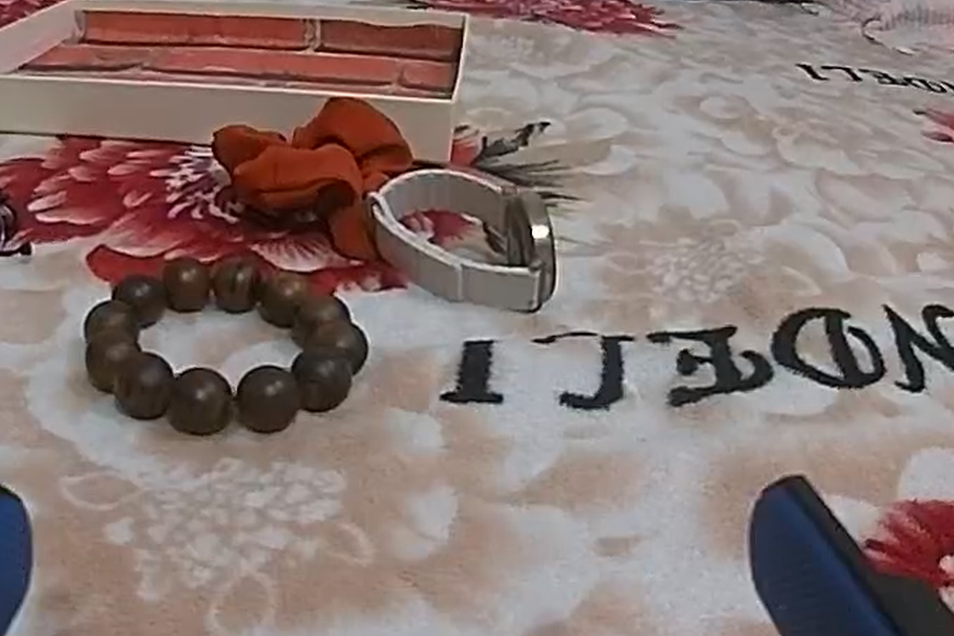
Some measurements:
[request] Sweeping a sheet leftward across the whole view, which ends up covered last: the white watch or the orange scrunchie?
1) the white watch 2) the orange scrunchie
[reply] 2
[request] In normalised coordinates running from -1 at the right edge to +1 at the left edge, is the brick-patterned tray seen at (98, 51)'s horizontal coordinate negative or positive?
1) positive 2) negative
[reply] 1
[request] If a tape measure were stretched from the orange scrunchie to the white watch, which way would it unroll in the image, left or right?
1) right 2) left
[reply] 1
